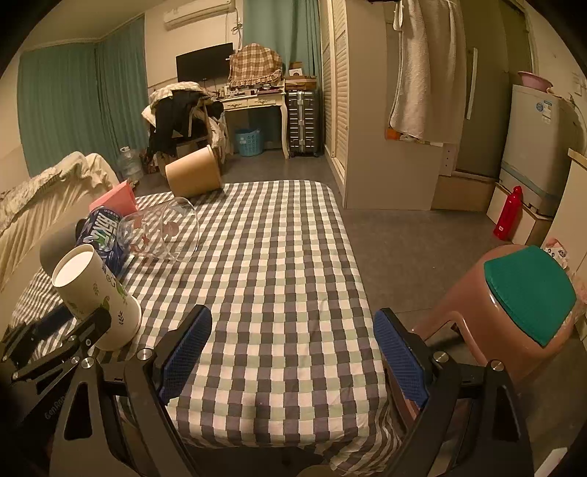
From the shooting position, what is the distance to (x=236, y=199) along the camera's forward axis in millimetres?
359

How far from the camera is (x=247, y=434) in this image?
0.106 metres

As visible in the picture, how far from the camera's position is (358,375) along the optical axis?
0.451 feet

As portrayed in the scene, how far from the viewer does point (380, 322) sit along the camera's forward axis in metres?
0.104

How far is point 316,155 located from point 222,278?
2223mm

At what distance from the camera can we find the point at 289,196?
0.357 meters

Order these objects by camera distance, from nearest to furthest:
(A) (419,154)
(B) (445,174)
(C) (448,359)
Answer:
(C) (448,359)
(A) (419,154)
(B) (445,174)

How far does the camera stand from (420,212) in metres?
1.296

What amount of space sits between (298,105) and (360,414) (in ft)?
7.464

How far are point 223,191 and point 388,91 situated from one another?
3.402 ft

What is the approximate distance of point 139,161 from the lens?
2143mm

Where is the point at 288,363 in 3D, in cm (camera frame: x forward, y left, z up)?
(14.9, 0.4, -8.4)

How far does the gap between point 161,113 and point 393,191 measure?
1.652 metres

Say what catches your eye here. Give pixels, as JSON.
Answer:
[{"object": "clear glass", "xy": [165, 233]}]

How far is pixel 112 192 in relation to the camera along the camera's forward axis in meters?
0.313

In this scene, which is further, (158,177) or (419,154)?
(158,177)

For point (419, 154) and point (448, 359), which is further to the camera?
point (419, 154)

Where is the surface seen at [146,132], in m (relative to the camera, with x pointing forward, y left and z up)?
(2.351, 2.035, 1.581)
